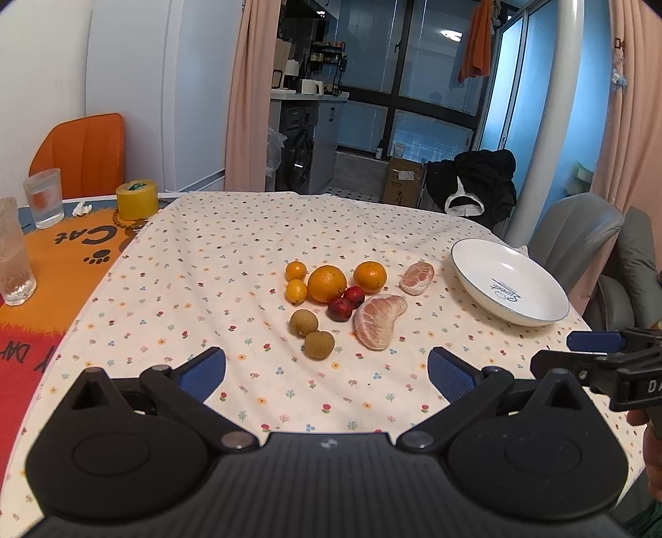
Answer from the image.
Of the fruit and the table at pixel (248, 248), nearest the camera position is the fruit.
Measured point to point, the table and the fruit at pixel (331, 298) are 15.3 cm apart.
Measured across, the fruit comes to 4.3 cm.
